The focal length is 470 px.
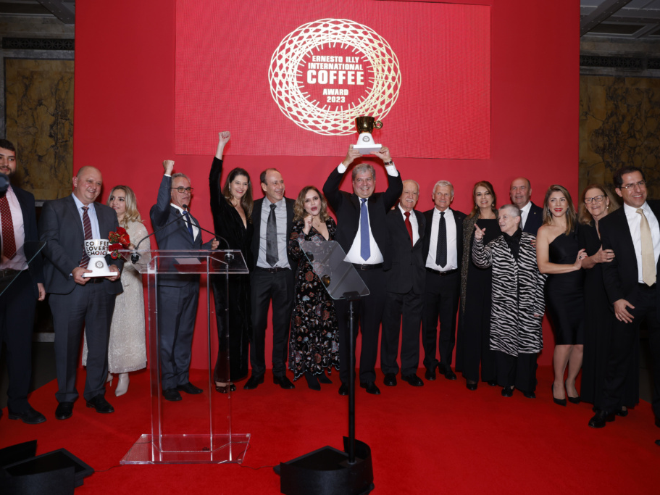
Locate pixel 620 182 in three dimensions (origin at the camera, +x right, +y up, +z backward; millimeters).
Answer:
(2197, 493, -3453)

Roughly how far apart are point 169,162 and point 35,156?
5287 millimetres

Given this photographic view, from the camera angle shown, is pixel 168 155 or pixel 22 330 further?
pixel 168 155

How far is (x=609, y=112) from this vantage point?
8263 millimetres

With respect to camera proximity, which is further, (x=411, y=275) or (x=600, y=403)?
(x=411, y=275)

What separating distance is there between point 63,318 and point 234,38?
10.4 feet

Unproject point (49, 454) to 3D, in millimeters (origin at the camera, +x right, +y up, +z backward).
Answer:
(-1589, -1176, -2702)

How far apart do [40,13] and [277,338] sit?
271 inches

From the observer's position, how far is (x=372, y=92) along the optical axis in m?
4.96

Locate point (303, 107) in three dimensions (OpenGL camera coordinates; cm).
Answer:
(-27, 148, -493)

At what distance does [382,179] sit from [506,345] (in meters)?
2.11

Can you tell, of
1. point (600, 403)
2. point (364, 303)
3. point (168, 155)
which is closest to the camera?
point (600, 403)

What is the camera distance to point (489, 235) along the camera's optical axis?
13.7 feet

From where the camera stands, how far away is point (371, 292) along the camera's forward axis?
4130mm

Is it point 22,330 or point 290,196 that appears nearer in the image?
point 22,330

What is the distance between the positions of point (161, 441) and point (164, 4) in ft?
13.9

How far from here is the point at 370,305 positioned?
163 inches

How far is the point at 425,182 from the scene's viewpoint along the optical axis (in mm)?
4987

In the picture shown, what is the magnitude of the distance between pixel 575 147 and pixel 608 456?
3.42m

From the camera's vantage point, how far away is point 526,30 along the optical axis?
5024 millimetres

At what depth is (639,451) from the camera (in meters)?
3.00

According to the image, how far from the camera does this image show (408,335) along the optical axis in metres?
4.43

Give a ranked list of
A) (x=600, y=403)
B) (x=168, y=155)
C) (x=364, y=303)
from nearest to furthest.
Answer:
(x=600, y=403) < (x=364, y=303) < (x=168, y=155)
